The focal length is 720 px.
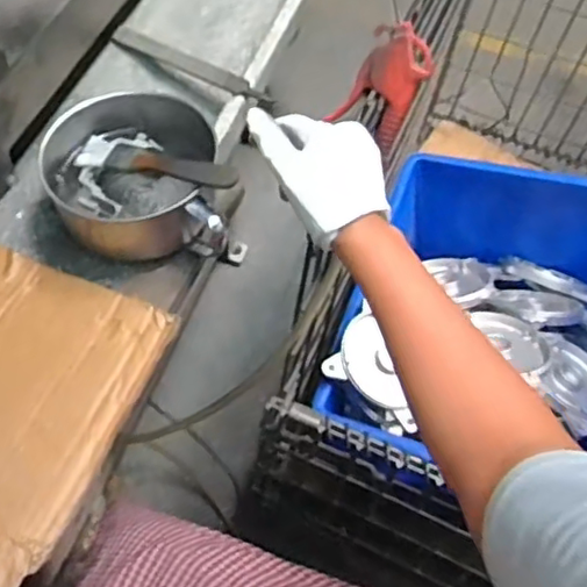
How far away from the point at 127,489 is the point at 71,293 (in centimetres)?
81.0

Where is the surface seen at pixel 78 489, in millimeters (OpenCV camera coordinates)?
(-153, 140, 510)

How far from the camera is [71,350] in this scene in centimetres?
56.1

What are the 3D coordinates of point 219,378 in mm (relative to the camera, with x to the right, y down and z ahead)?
(-151, 170, 1452)

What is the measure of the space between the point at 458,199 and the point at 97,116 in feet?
2.882

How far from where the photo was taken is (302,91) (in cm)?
247.3

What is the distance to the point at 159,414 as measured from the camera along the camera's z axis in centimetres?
139.2

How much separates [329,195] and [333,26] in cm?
196.1

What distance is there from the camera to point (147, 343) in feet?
1.853

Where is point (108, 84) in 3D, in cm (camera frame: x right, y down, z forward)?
(-22.7, -25.7, 85.3)

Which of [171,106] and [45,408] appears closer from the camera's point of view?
[45,408]

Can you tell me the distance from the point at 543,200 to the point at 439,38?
53.2cm

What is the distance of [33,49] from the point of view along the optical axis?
2.315 feet

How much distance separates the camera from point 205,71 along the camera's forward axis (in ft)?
2.659

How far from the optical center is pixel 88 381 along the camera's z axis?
0.548 metres

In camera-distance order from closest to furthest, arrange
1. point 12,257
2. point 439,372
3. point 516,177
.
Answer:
point 439,372, point 12,257, point 516,177

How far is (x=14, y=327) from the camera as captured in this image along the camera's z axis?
569 mm

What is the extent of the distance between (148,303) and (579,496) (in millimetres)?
354

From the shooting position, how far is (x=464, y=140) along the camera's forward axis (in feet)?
5.765

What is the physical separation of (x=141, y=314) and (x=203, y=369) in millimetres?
949

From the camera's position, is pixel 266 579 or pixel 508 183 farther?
pixel 508 183

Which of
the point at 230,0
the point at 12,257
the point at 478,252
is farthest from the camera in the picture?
the point at 478,252
